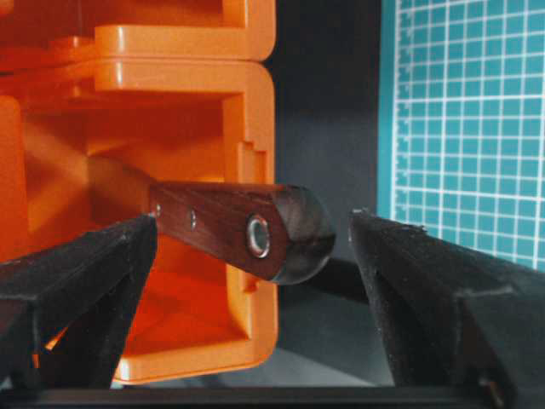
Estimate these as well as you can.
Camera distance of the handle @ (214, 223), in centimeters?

16.1 cm.

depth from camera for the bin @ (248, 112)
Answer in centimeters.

18.0 cm.

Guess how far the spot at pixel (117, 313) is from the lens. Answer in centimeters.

13.2 cm.

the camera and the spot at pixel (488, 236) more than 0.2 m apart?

Yes.

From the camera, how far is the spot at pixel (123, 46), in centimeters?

16.3 cm.

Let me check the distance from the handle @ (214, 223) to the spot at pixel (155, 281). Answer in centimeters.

11.1 cm.

